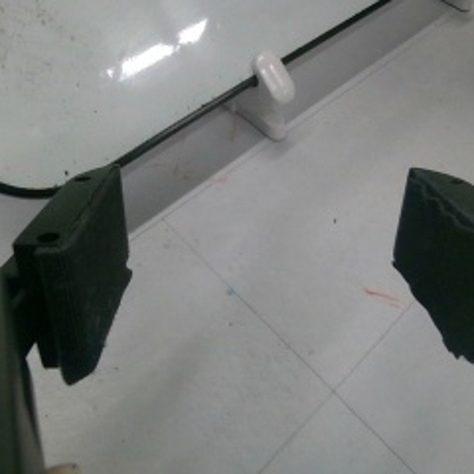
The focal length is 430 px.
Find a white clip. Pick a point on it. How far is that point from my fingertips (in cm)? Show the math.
Where the fingertips would meet: pixel (256, 218), depth ≈ 10.8 cm
White clip: pixel (255, 105), depth ≈ 19.1 cm
Forward = object depth − fingertip depth = 19.1 − 10.8 = 8.3 cm
Right of the fingertips ≈ 0.4 cm
Down from the fingertips ≈ -5.4 cm
Straight-line distance = √(forward² + right² + down²) = √(8.3² + 0.4² + (-5.4)²) = 9.9 cm
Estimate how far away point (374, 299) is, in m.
0.16
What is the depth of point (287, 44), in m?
0.18
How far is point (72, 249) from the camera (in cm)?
7.5
